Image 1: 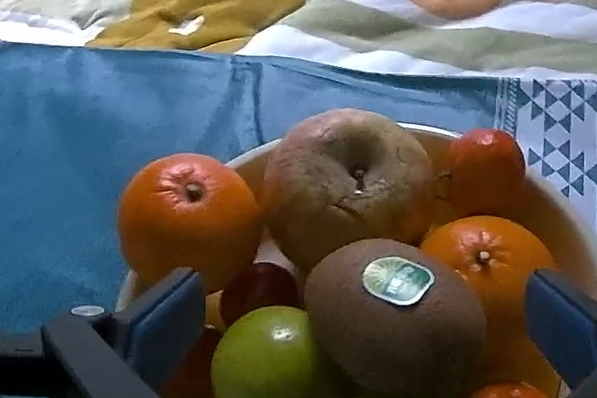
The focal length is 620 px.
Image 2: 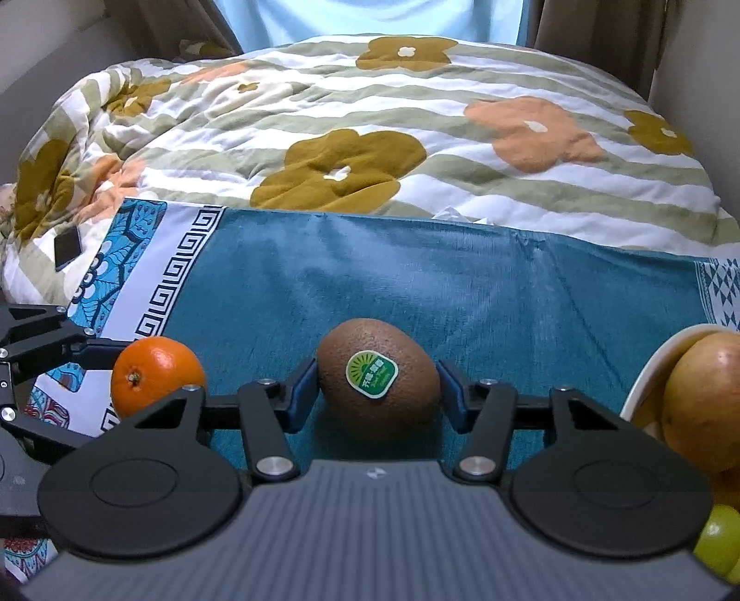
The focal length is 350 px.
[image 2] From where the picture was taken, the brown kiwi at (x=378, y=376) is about 122mm away.
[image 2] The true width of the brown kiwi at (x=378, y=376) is 43mm.
